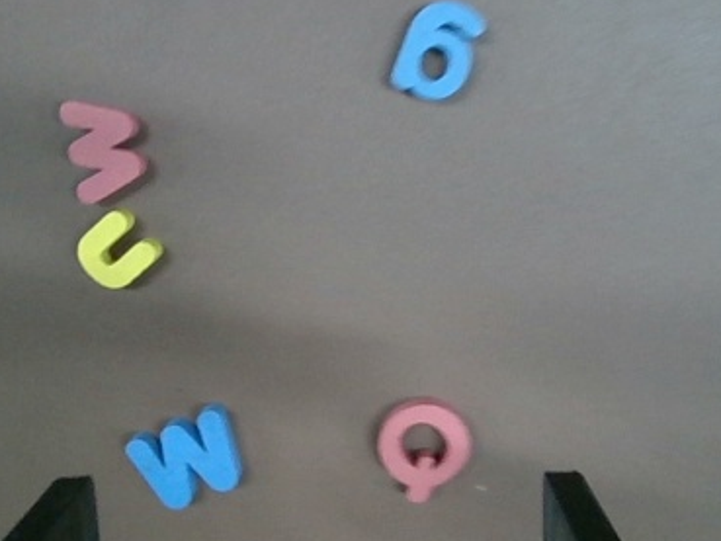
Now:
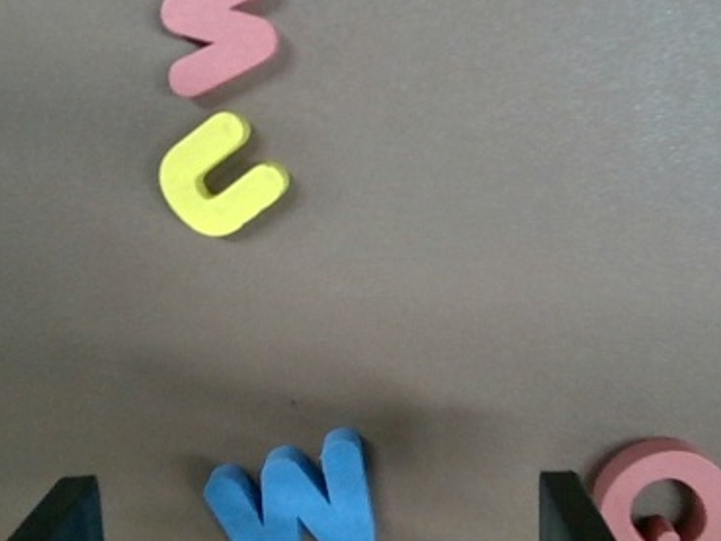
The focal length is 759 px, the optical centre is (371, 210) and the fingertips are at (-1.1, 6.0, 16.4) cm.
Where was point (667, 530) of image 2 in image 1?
[425, 456]
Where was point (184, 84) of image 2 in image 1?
[87, 196]
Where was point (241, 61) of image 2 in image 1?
[122, 179]
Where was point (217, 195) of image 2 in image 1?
[115, 262]
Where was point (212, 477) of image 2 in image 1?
[130, 440]
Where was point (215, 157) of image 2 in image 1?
[113, 238]
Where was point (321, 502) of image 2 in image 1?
[201, 452]
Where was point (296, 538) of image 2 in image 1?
[187, 476]
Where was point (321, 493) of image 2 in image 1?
[200, 446]
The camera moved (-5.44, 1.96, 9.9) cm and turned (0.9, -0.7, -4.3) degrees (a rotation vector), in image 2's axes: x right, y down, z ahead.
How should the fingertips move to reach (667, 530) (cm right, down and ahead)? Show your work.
Match in image 1: (425, 456)
Lens distortion: small
With the camera's turn undone = (425, 456) rotated by (-0.9, 0.7, 4.3) degrees = (415, 473)
Shift in x = 415 - 667 = -252 px
Pixels from centre = 415 - 371 = 44 px
Depth = (focal length * move right - pixels from centre * move ahead) / shift = (759 * (-5.44) - 44 * 9.9) / (-252) = (-4128.96 - 435.6) / (-252) = -4564.56 / (-252) = 18.1 cm
Right of the camera = (x - centre x) * depth / focal length = (667 - 371) * 18.1 / 759 = 7.1 cm
Down from the camera = (y - centre y) * depth / focal length = (530 - 210) * 18.1 / 759 = 7.6 cm
From the fingertips = (right, down, depth) - fingertips = (7.1, 7.6, 18.1) - (-1.1, 6.0, 16.4) = (8.2, 1.6, 1.7) cm
Between the fingers? no
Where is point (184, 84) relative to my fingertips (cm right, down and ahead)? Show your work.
Match in image 1: (87, 196)
Lens distortion: small
With the camera's turn undone = (87, 196) rotated by (-0.9, 0.7, 4.3) degrees = (99, 187)
Shift in y = 187 - 84 = 103 px
Pixels from centre = 187 - 210 = -23 px
Depth = (focal length * move down - pixels from centre * move ahead) / shift = (759 * 1.96 - (-23) * 9.9) / 103 = (1487.64 - (-227.7)) / 103 = 1715.34 / 103 = 16.7 cm
Right of the camera = (x - centre x) * depth / focal length = (184 - 371) * 16.7 / 759 = -4.1 cm
Down from the camera = (y - centre y) * depth / focal length = (84 - 210) * 16.7 / 759 = -2.8 cm
From the fingertips = (right, down, depth) - fingertips = (-4.1, -2.8, 16.7) - (-1.1, 6.0, 16.4) = (-3.0, -8.8, 0.3) cm
Between the fingers? no
